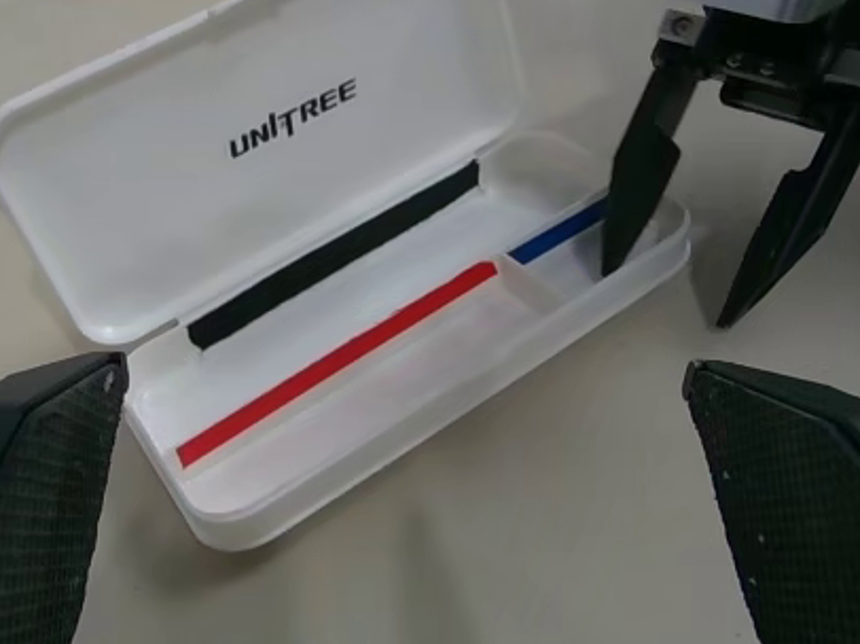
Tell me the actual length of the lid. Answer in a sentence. In real life, the lid is about 18.3 cm long.
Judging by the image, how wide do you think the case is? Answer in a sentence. The true width of the case is 18.2 cm.
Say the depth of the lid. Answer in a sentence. In this image, the depth of the lid is roughly 27.1 cm.
